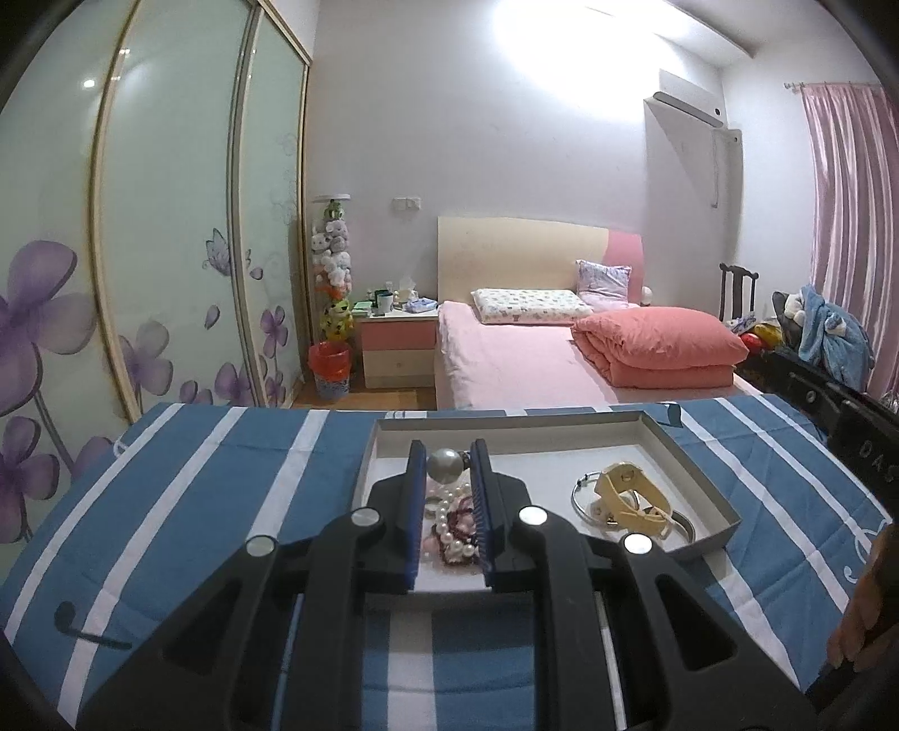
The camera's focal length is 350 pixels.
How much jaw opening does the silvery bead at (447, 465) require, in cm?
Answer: 1.3cm
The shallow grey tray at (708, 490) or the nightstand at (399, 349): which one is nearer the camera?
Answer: the shallow grey tray
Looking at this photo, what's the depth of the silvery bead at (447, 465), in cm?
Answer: 11.9cm
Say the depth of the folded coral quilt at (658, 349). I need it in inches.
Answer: 43.2in
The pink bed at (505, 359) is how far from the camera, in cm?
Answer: 140.3cm
